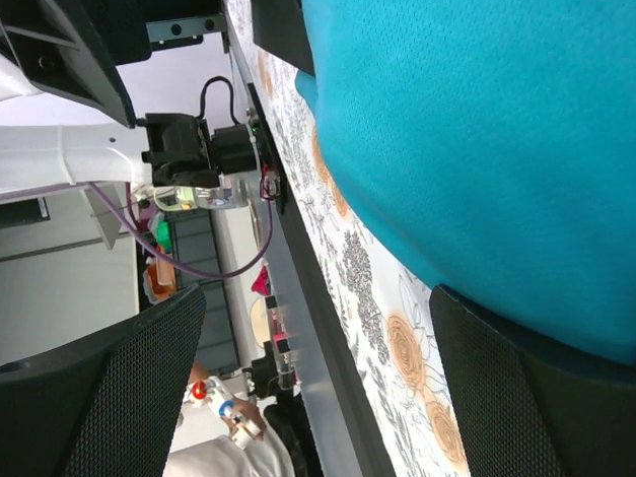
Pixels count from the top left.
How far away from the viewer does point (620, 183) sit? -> 3 in
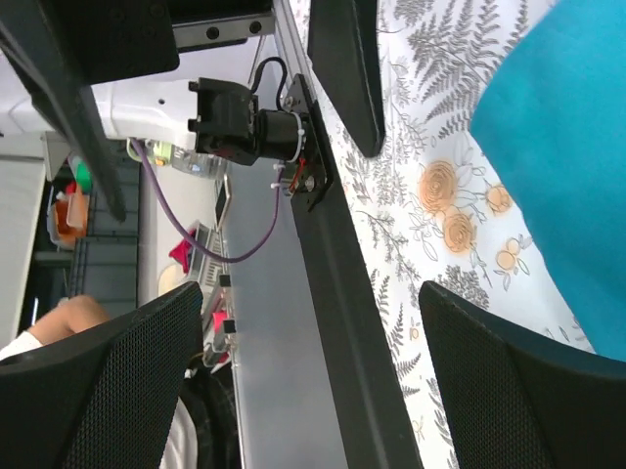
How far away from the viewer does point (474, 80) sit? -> 10 in
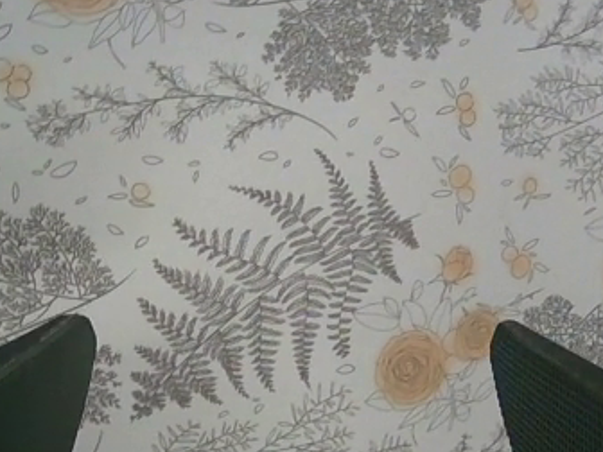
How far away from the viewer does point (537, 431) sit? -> 5 in
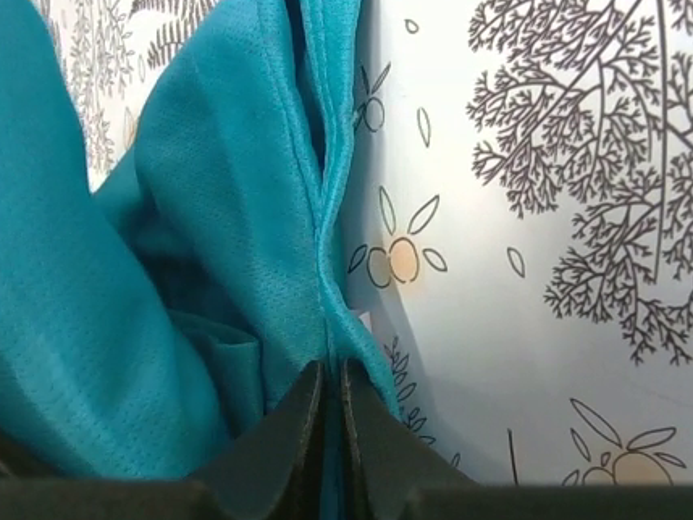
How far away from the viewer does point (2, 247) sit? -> 4 in
